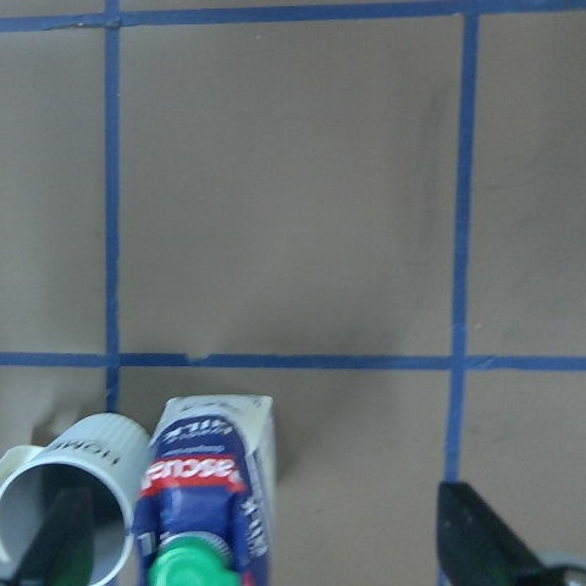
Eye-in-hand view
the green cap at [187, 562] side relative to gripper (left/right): left
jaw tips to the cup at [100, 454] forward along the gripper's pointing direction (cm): 17.4
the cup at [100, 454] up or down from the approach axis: down
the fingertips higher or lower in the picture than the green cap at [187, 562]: higher
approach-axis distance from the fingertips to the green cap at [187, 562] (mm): 58
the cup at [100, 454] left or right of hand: left
